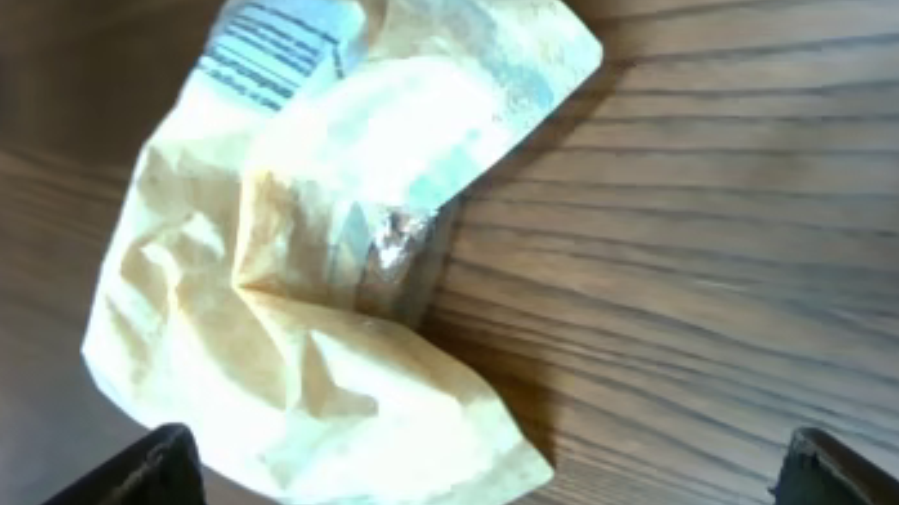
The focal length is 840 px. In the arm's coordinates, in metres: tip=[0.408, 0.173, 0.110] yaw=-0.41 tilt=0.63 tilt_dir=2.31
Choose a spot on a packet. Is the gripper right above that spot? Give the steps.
Packet: at (392, 57)
Going straight down, the gripper lands at: (774, 242)
Error right in the picture ≈ -0.082 m
Error up in the picture ≈ 0.040 m
Picture right, in the arm's axes = (cos(yaw), sin(yaw)) = (cos(-0.41), sin(-0.41)) = (0.917, -0.399)
Picture up, in the arm's axes = (-sin(yaw), cos(yaw)) = (0.399, 0.917)
Move = error right × picture right + error up × picture up = -0.082 × (0.917, -0.399) + 0.040 × (0.399, 0.917) = (-0.059, 0.069) m
Target = tip + move = (0.408, 0.173) + (-0.059, 0.069) = (0.349, 0.242) m
Distance to move = √((-0.059)² + 0.069²) = 0.091 m
Lined up (within 0.02 m)? 0.091 ≥ 0.02, so no
